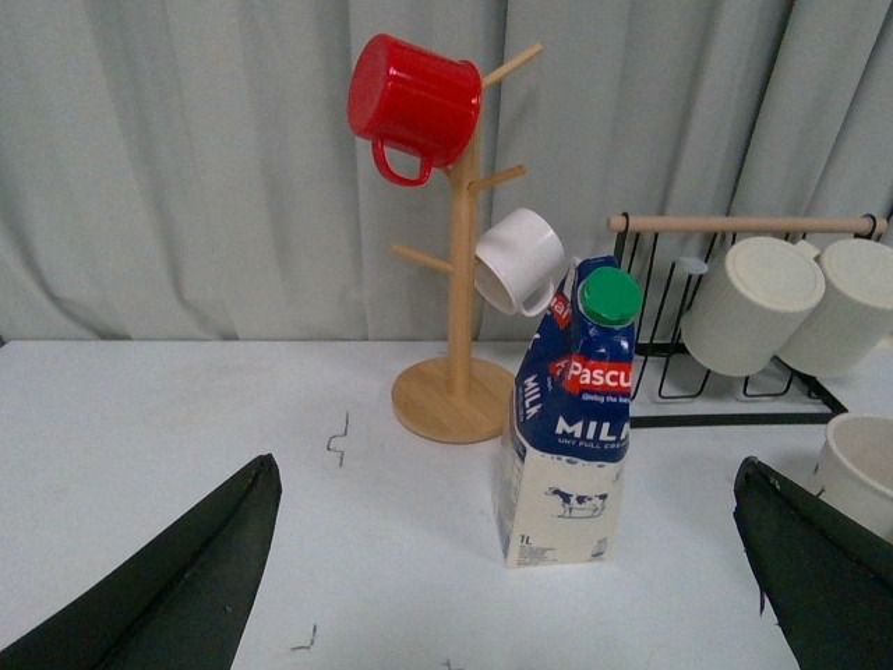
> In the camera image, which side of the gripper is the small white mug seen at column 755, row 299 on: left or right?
right
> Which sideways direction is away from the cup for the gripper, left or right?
left
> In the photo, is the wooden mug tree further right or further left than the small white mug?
left
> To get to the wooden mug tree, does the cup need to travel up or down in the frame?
down
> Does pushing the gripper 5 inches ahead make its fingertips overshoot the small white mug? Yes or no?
No.
